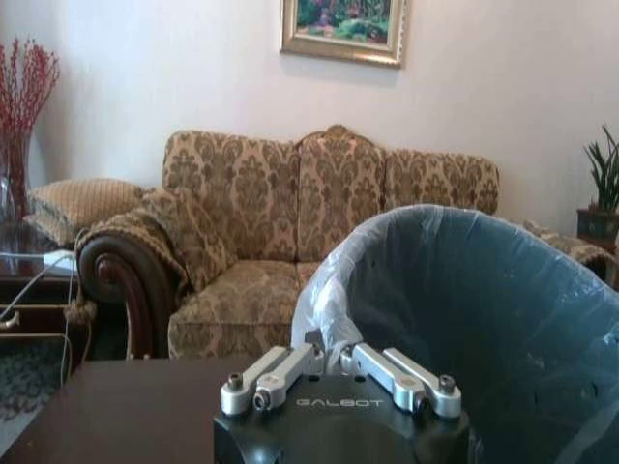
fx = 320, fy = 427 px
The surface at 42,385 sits 1.50 metres from the camera.
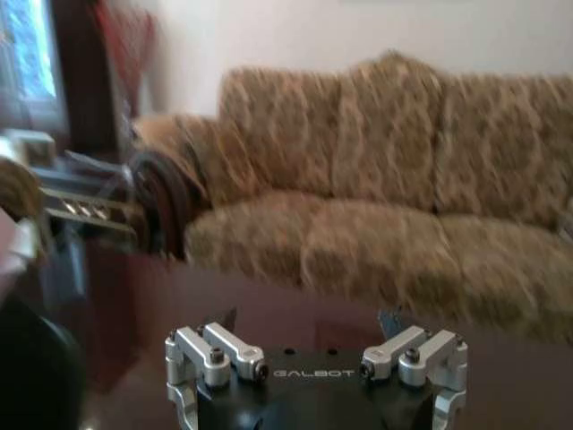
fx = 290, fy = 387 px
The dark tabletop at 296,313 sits 0.69 metres from the camera.
